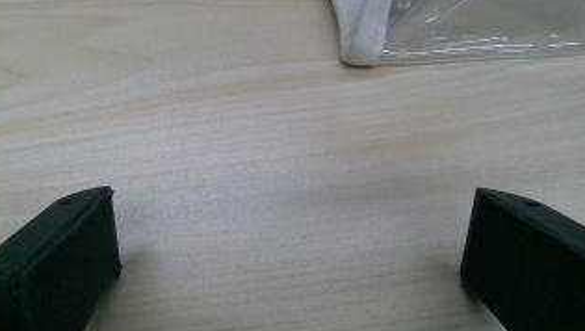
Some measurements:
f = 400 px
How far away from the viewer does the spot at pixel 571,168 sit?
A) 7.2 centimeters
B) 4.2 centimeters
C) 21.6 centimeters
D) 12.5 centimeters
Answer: D
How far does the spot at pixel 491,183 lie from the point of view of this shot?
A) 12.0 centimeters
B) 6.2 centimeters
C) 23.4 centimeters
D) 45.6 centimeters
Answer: A
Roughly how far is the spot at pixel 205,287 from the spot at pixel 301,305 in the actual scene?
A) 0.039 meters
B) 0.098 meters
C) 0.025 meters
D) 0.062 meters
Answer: C
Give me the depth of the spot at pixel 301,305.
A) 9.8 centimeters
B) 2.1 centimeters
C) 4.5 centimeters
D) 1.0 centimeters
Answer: A
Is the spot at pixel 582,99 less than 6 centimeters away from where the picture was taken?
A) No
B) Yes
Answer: A
